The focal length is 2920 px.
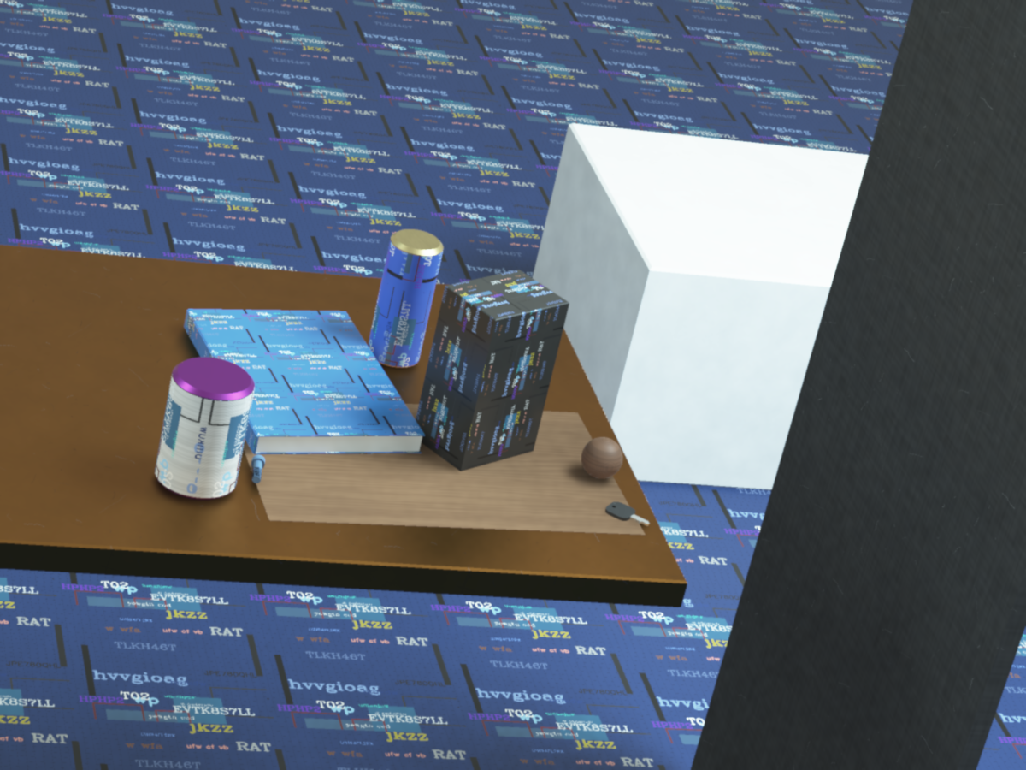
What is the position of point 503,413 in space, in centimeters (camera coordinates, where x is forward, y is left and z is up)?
(276.0, 0.9, -2.7)

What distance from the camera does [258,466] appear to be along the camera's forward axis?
266.7 centimetres

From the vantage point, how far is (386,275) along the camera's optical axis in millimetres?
2877

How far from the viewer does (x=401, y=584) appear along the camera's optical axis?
2.600m

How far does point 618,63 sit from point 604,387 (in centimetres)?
161.2

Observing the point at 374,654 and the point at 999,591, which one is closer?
the point at 999,591

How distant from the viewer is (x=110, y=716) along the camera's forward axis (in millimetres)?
3412

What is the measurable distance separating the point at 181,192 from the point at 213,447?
217.6cm

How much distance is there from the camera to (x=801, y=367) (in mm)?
4143

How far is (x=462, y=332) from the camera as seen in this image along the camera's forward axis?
271.8 cm

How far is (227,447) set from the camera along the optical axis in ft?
8.506

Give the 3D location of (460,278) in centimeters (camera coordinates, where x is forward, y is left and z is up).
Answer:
(465.1, 8.4, 17.0)

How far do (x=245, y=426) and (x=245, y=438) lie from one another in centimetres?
12.2

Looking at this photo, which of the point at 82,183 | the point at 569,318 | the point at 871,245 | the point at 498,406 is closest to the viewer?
the point at 498,406

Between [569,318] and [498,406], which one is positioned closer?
[498,406]

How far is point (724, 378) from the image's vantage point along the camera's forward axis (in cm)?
412.4

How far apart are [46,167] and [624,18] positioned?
1581 millimetres
